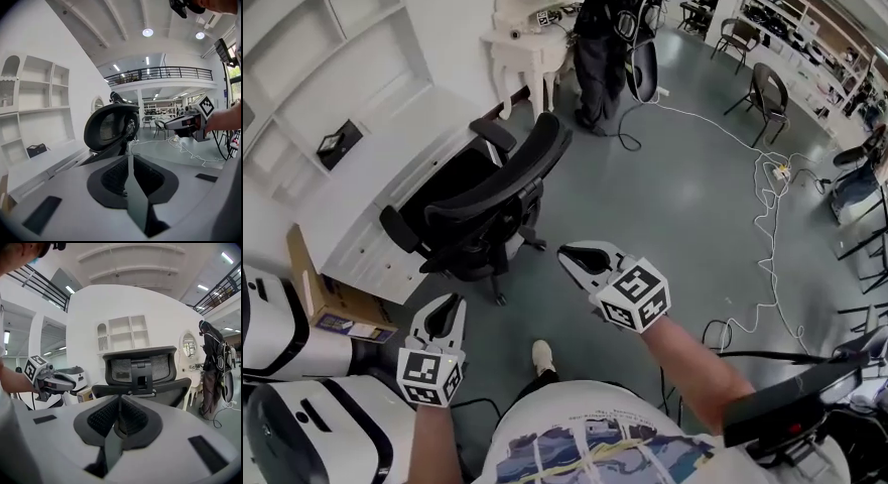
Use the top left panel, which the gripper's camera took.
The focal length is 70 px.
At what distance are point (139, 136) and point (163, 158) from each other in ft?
5.235

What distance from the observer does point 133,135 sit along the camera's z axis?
1.020 feet

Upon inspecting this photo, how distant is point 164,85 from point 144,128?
2864 mm

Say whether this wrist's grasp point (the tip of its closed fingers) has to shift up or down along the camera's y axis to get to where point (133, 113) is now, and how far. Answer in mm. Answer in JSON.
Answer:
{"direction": "up", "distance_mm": 81}

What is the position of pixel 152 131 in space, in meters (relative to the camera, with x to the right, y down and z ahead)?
(1.536, 0.572, 3.206)

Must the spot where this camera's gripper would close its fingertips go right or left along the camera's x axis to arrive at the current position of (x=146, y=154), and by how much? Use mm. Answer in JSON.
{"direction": "right", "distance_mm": 621}

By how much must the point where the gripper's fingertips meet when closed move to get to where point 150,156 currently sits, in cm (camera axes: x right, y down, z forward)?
(69.0, 83.4, 143.2)

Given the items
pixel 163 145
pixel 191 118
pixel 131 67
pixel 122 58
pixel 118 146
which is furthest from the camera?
pixel 131 67

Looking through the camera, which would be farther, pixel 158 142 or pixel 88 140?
pixel 158 142

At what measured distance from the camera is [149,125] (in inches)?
166.36

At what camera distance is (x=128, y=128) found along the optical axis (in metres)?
0.323

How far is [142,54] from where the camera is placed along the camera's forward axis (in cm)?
399.4

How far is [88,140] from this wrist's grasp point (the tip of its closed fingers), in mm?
165

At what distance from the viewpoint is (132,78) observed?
4561 millimetres

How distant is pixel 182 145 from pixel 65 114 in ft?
9.485

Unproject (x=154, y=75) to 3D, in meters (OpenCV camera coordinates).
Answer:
(2.218, -3.066, 3.884)

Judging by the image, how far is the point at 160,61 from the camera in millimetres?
4367

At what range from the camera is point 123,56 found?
423.7 cm

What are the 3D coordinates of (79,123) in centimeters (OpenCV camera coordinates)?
(-84.8, 6.3, 139.1)

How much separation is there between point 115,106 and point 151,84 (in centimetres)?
451.7

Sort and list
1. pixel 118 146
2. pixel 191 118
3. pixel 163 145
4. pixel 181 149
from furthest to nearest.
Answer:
pixel 163 145, pixel 181 149, pixel 118 146, pixel 191 118

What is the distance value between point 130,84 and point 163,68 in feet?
8.581

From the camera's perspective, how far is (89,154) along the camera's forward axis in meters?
0.840

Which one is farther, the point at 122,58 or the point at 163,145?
the point at 122,58

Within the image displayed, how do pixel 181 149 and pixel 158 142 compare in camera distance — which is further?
pixel 158 142

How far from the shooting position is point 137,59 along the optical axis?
4.535 meters

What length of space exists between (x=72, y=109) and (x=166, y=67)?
17.737ft
